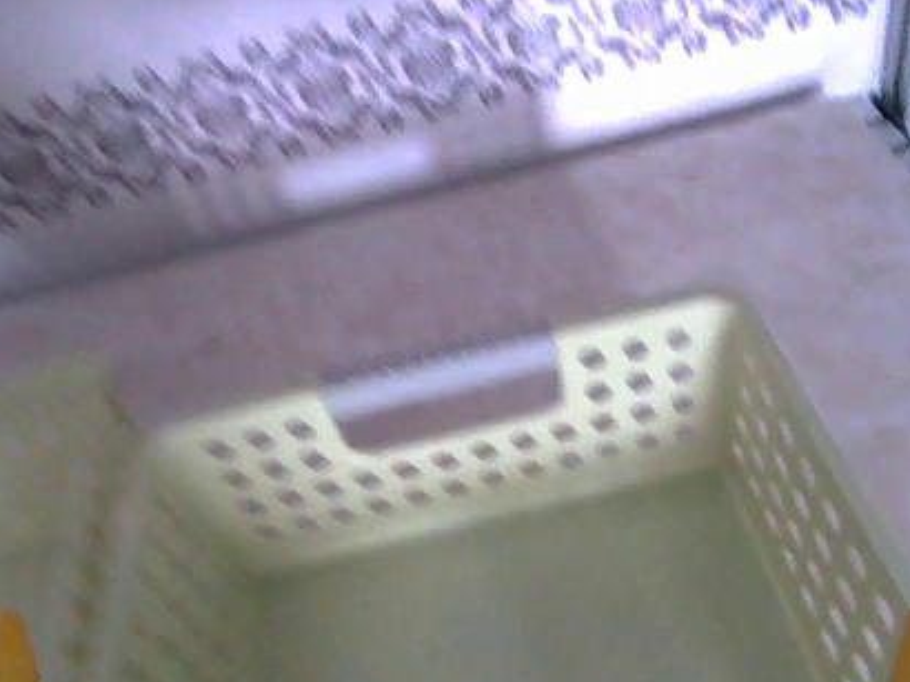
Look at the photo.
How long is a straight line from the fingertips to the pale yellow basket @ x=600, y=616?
0.222 metres.

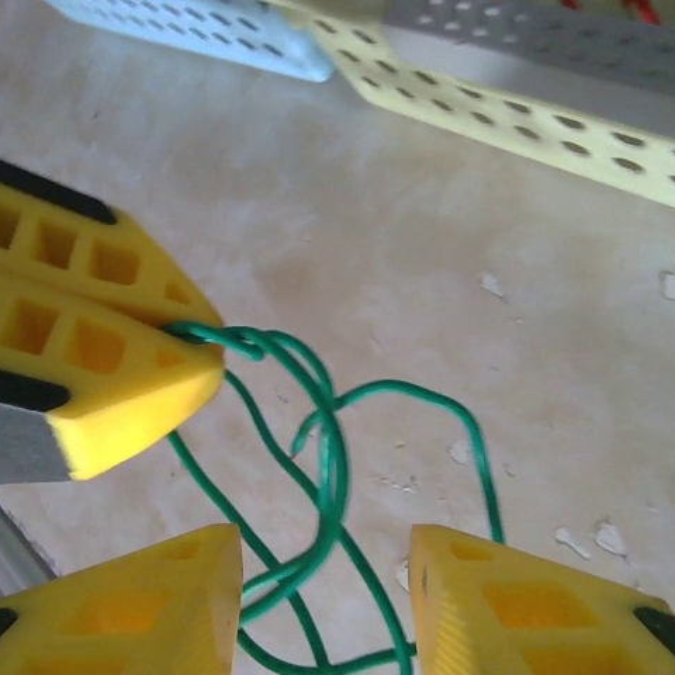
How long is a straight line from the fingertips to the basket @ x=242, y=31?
0.193 metres.

